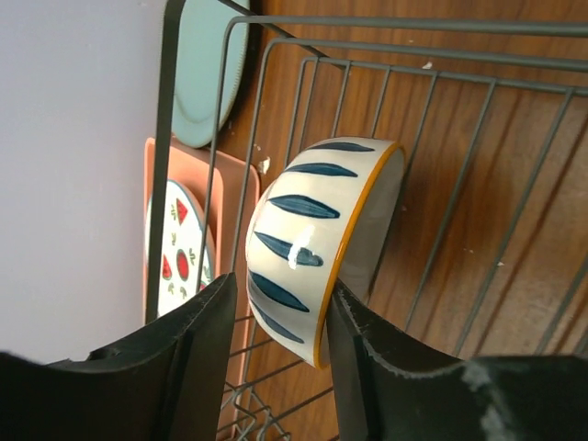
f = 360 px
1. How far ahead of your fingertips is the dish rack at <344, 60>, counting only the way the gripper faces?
162mm
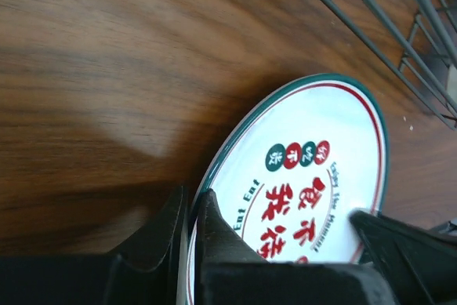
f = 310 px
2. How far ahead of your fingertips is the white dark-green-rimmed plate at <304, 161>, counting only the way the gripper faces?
44mm
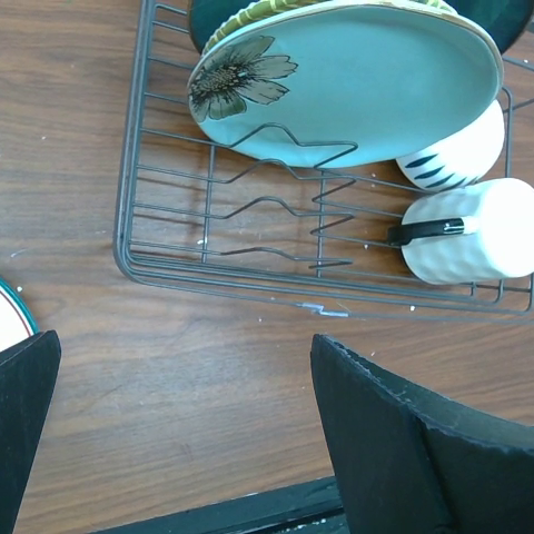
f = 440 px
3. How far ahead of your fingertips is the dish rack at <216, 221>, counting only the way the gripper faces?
201mm
